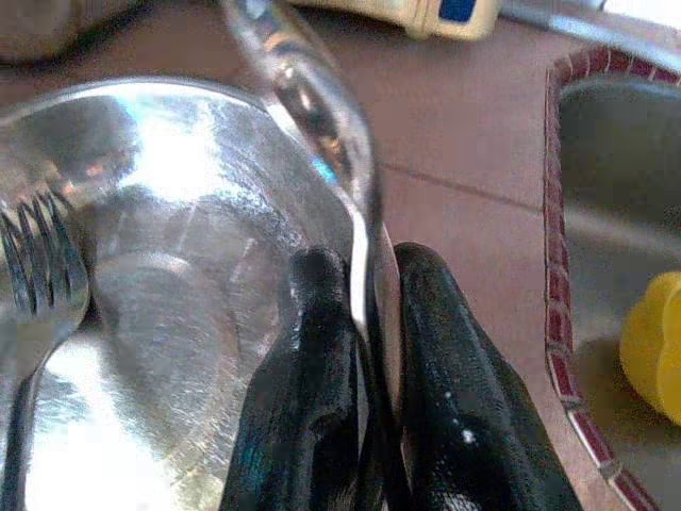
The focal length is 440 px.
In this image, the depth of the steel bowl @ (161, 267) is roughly 0.16 meters.
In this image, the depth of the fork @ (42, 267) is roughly 0.15 meters.
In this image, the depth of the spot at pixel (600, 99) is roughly 0.30 meters.
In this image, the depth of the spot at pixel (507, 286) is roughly 0.18 meters.
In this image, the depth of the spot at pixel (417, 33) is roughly 0.28 meters.
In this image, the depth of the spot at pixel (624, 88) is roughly 0.30 meters.
